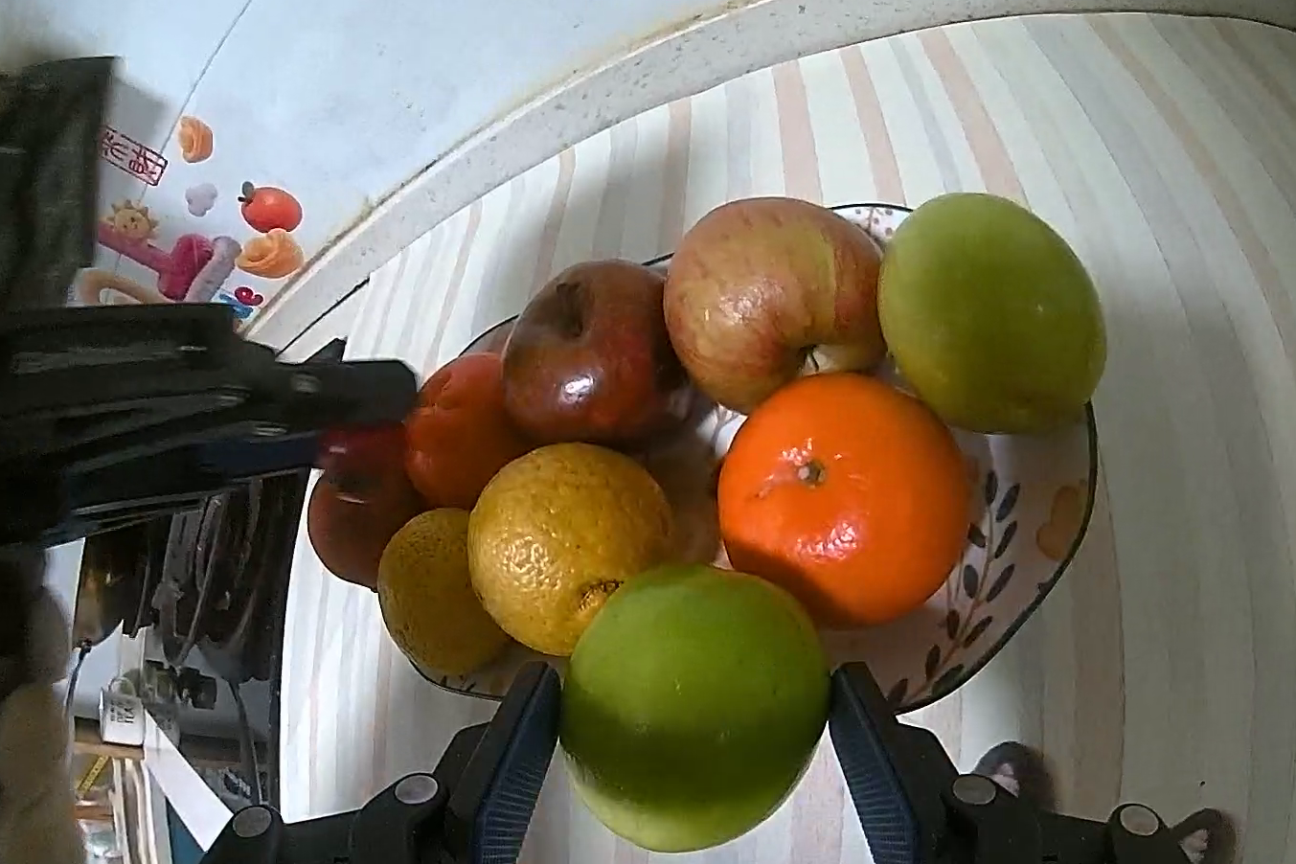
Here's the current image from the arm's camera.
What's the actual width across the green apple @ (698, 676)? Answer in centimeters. Approx. 4.9 cm
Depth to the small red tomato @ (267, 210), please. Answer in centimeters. Approx. 33.2 cm
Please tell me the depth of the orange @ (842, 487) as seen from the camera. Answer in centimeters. Approx. 12.2 cm
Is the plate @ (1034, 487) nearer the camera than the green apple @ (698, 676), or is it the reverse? The green apple
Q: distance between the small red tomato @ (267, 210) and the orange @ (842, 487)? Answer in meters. Approx. 0.489 m
